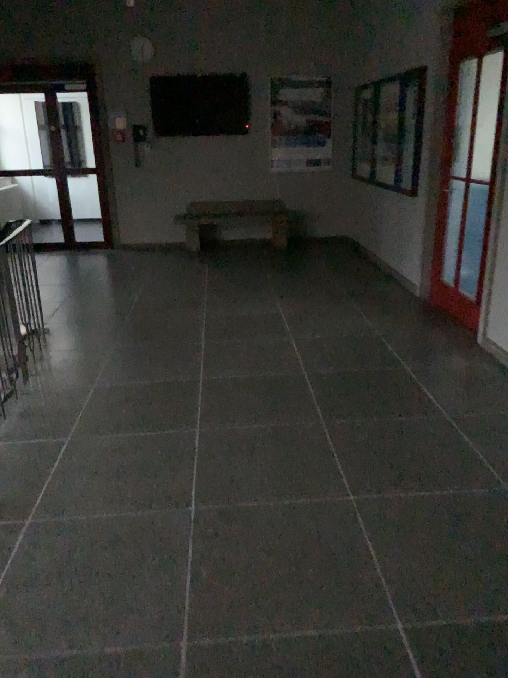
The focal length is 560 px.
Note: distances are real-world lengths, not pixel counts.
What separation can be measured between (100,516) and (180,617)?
0.67 meters

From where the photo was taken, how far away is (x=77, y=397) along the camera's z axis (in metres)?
3.45

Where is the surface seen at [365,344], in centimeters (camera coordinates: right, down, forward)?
(82, 9, 410)

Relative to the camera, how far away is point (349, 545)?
2.14 meters

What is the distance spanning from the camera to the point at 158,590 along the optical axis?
1971mm

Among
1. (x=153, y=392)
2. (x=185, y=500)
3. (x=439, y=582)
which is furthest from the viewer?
(x=153, y=392)

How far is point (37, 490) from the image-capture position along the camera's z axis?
8.43ft

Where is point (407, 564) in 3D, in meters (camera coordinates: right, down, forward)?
(0.56, 0.84, 2.04)

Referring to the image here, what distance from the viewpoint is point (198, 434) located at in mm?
2988

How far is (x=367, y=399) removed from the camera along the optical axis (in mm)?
3285

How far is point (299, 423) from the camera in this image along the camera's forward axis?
305 centimetres

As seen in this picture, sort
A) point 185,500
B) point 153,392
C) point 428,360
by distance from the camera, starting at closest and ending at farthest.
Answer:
point 185,500 < point 153,392 < point 428,360

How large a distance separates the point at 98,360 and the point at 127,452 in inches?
52.3

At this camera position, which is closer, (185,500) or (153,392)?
(185,500)

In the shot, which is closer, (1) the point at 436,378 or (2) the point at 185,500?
(2) the point at 185,500

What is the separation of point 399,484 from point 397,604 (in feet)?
2.27

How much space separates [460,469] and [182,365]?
1.96 metres

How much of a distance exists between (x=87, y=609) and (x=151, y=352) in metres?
2.36

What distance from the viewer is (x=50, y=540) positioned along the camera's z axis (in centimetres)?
223

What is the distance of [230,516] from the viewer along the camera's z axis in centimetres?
234

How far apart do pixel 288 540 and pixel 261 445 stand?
72 centimetres

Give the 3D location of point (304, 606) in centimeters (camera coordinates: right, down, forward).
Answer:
(17, 92, 188)
